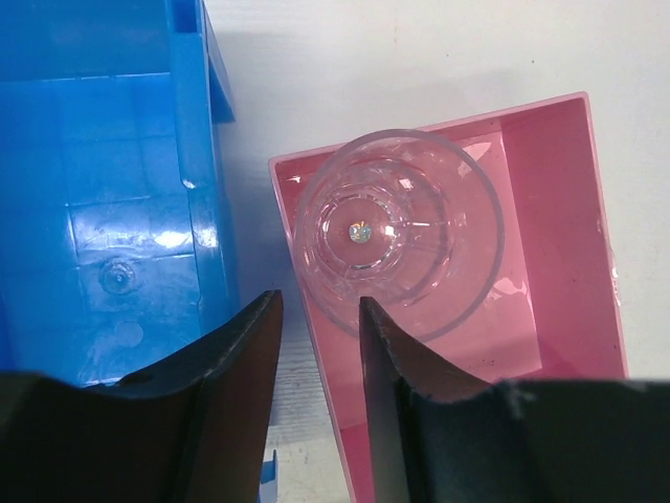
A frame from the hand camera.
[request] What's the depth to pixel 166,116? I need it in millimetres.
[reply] 228mm
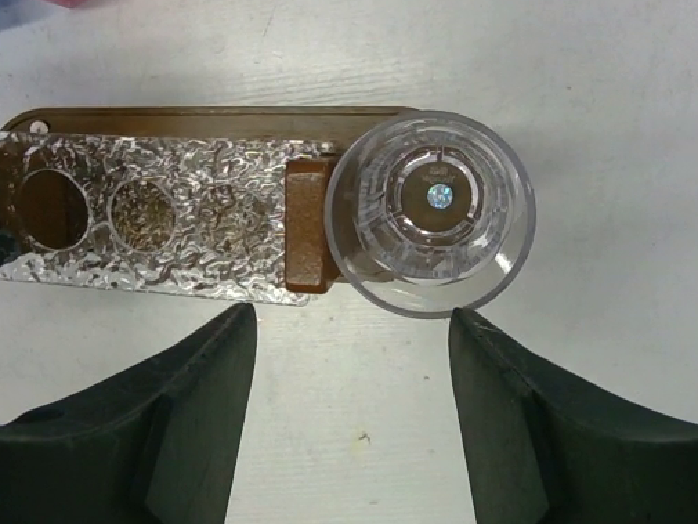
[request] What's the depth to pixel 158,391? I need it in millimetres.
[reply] 86mm
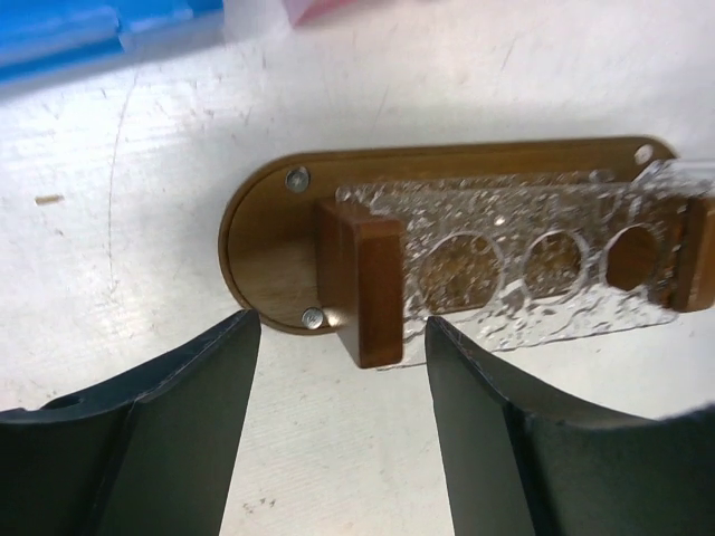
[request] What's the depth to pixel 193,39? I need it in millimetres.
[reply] 214mm
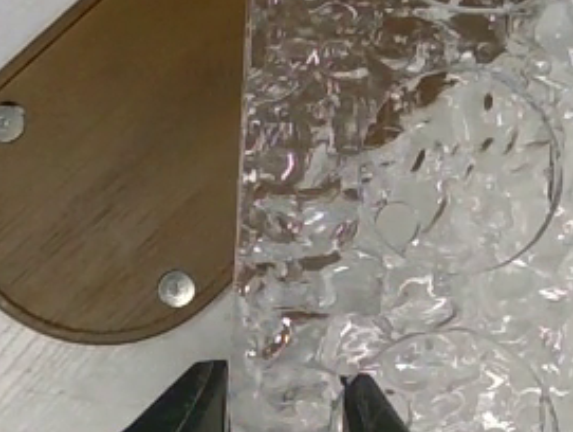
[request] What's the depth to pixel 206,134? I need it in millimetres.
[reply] 279mm
